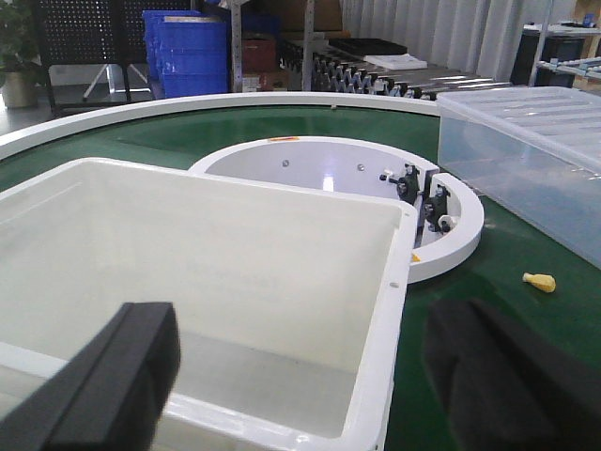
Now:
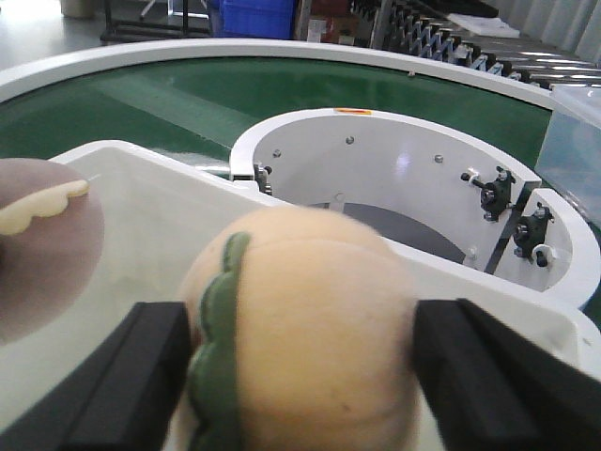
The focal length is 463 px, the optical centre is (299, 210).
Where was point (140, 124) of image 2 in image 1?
hidden
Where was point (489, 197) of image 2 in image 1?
[402, 189]
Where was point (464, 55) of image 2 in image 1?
[381, 88]
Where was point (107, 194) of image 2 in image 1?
[90, 195]
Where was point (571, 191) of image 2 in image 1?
[467, 175]
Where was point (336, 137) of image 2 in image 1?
[273, 162]
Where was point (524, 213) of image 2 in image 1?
[430, 196]
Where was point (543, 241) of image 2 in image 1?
[445, 213]
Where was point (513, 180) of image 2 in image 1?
[417, 172]
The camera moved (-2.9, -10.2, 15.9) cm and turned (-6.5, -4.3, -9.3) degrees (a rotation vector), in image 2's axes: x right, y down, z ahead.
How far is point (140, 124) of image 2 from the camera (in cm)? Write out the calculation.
Same point in image 1: hidden, so can't triangulate
Estimated depth ≈ 95.9 cm
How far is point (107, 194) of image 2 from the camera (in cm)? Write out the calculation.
Same point in image 1: (90, 195)
Lens distortion: small
Without the rotation = (90, 195) rotated by (6.5, 4.3, 9.3) degrees = (137, 113)
Parallax in y = 113 − 194 = -81 px
Pixels from centre = 113 − 210 = -97 px
Depth = (focal length × move down − pixels from centre × move ahead) ÷ parallax = (463 × (-10.2) − (-97) × 15.9) ÷ (-81) = (-4722.6 − (-1542.3)) ÷ (-81) = -3180.3 ÷ (-81) = 39.3 cm
